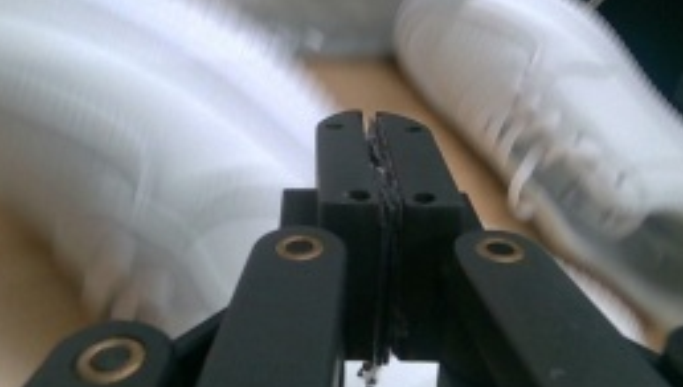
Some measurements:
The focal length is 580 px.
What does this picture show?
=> It shows my closed black gripper in front of a pair of blurry white shoes on a brownish surface.
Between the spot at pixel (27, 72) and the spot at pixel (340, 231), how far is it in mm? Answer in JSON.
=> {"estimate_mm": 116}
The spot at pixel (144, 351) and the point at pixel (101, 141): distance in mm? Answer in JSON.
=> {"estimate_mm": 110}
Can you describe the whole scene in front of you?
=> My black gripper is in the middle of the view with its two fingers closed together. Behind it are two white shoes, one on each side, both blurred, and the one on the right has visible laces. They are over a tan-brown surface, with a grey area and a dark patch toward the top.
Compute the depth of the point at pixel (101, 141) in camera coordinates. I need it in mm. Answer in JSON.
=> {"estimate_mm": 157}
